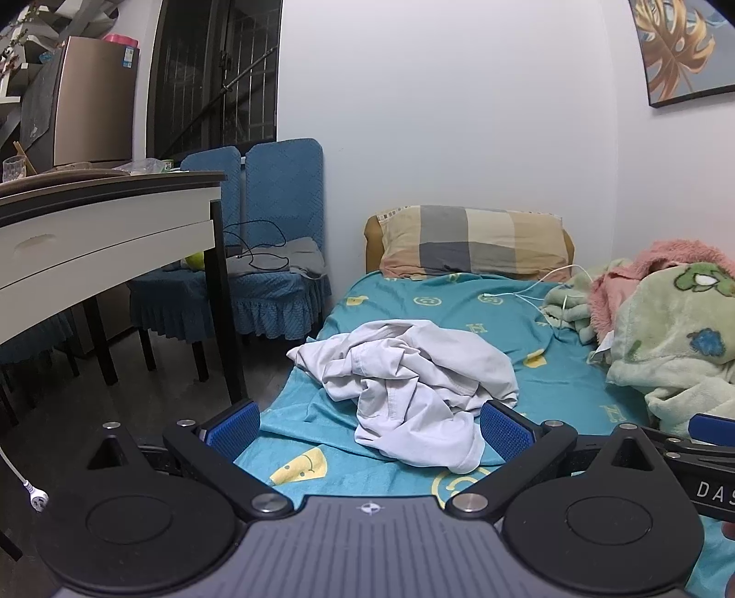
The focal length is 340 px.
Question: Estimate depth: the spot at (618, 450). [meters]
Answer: About 0.072 meters.

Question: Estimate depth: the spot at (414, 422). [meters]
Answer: About 0.375 meters.

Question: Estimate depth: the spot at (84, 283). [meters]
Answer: About 0.417 meters.

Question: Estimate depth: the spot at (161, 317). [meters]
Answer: About 1.143 meters.

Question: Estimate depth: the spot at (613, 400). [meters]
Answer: About 0.489 meters.

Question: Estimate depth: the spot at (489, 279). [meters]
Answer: About 1.021 meters.

